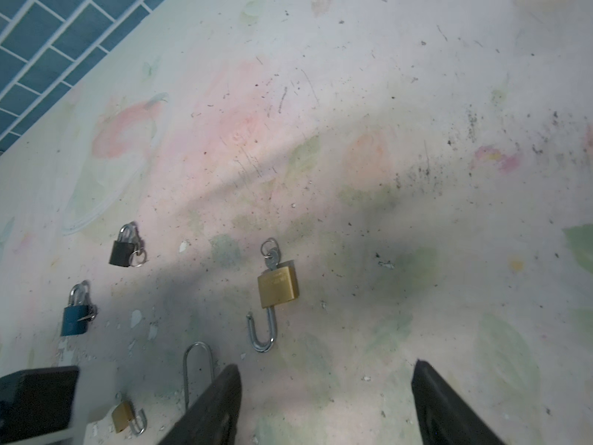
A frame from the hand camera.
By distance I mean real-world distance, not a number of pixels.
Straight-line distance, the point at (124, 264) to the point at (112, 346): 3.6 inches.
As the crow flies, the point at (473, 425) to the point at (484, 325) is 4.6 inches.
The picture puts the point at (241, 352) at a depth of 9.1 inches.
The distance from the camera to the point at (112, 346) comes out to 12.8 inches.
The point at (473, 425) is at a depth of 2.3 inches.
Relative to the camera, the point at (124, 264) sits at a depth of 13.0 inches.
In camera coordinates, the point at (321, 87) has a depth of 9.9 inches.
The point at (321, 87) and the point at (241, 352) sit about 9.8 inches from each other.
